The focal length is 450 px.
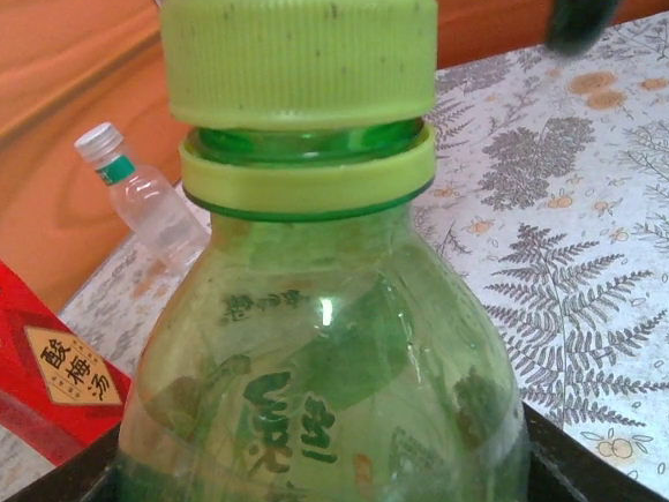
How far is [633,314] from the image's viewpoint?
9.75 inches

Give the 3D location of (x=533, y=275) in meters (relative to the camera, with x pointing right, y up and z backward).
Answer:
(0.129, -0.016, -0.294)

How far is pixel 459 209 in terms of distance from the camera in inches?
14.68

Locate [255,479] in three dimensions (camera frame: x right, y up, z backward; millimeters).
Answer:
(-9, -25, -50)

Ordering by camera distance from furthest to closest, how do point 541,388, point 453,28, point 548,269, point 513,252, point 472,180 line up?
1. point 453,28
2. point 472,180
3. point 513,252
4. point 548,269
5. point 541,388

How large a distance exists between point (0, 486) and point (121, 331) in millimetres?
152

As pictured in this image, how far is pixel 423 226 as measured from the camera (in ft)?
1.232

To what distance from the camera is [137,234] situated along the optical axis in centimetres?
46.0

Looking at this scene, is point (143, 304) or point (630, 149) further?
point (143, 304)

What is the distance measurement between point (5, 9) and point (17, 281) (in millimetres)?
494

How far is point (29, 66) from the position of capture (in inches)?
22.01

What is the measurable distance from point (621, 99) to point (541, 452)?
0.427 m

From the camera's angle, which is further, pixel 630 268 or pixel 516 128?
pixel 516 128

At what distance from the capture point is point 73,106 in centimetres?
60.7

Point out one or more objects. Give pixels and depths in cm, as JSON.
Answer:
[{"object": "green bottle", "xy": [323, 361], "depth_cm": 5.2}, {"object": "yellow-green cap", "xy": [301, 55], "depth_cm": 4.8}, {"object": "white cap", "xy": [102, 141], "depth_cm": 40.3}]

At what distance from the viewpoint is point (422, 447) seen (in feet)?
0.165

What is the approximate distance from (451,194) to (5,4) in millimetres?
586

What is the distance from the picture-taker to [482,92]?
1.655 feet
